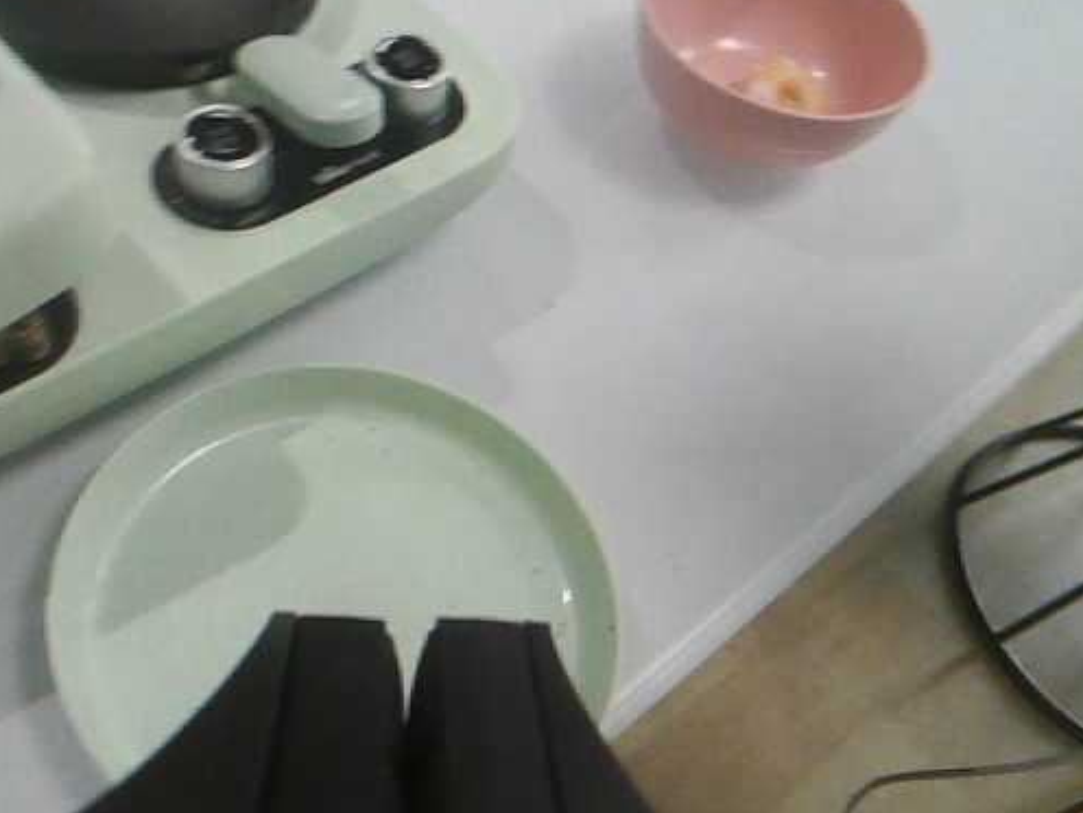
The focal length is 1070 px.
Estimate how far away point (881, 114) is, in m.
0.46
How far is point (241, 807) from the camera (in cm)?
8.0
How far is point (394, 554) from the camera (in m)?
0.38
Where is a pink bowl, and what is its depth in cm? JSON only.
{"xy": [708, 29], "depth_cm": 54.0}
